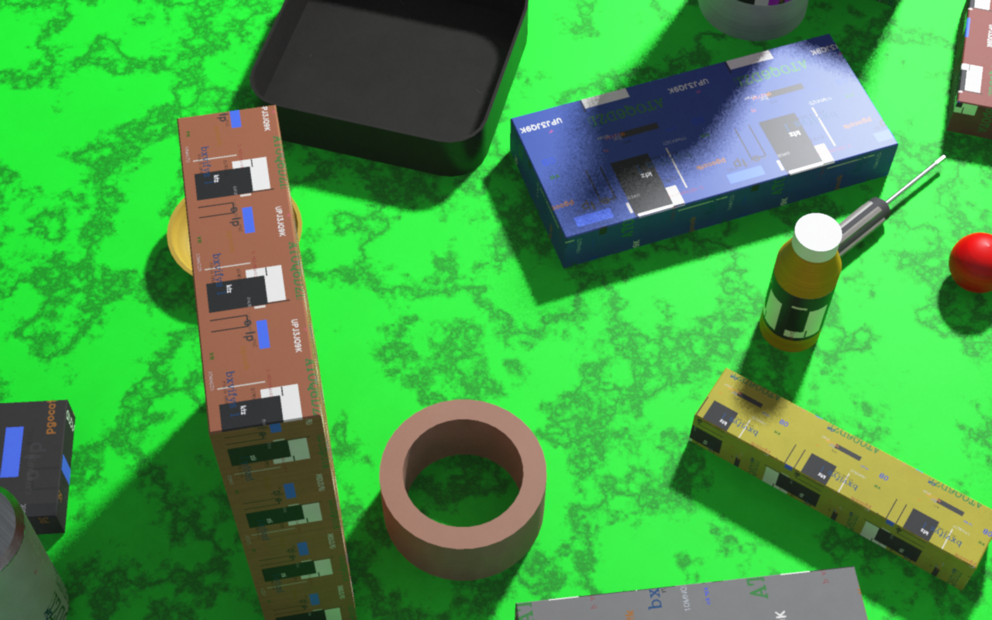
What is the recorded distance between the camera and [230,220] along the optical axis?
0.831 metres

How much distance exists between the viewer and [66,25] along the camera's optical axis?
1.264 meters

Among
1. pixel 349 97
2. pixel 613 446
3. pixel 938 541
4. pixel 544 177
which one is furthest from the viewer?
pixel 349 97

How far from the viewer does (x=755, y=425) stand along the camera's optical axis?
1.029 m

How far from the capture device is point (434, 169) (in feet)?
3.867

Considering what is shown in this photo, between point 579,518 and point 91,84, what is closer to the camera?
point 579,518

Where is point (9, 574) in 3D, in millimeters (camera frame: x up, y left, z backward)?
(-149, 274, -891)

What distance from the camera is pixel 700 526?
40.47 inches

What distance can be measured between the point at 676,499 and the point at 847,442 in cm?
11.6

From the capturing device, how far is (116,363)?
1.092 meters

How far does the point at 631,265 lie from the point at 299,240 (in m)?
0.238

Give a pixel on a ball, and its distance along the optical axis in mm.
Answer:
[973, 263], 1099 mm

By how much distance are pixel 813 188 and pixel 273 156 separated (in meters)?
0.470

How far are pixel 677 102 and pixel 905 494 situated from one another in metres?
0.344

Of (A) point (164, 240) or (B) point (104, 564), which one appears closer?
(B) point (104, 564)

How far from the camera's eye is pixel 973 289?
111.0 centimetres

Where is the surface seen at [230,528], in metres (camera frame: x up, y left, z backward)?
(-0.142, 0.172, -1.025)

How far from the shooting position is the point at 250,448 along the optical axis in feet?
2.563
